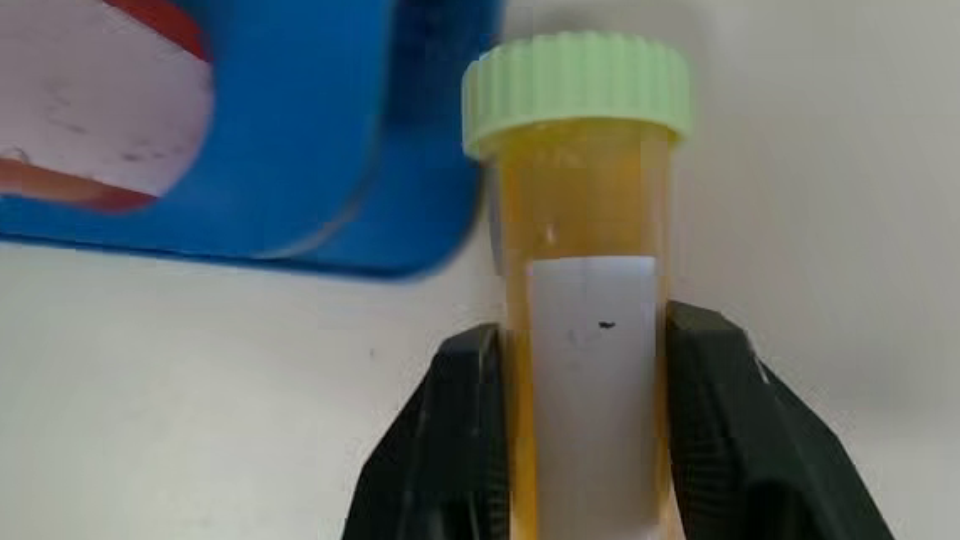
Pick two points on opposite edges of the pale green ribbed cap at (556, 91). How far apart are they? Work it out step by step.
Actual size ≈ 3.0 cm
Endpoints: (463, 101), (687, 79)
Apparent size = √((687 - 463)² + (101 - 79)²) = 225 px
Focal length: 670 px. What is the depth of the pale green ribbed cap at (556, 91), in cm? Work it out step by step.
Distance from the camera = focal length · actual size / apparent size = 670 · 3.0 / 225 = 8.9 cm
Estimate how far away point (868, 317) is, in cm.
10.2
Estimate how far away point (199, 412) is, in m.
0.13
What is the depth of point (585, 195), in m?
0.09
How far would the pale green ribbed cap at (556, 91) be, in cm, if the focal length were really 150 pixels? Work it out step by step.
Distance from the camera = focal length · actual size / apparent size = 150 · 3.0 / 225 = 2.0 cm
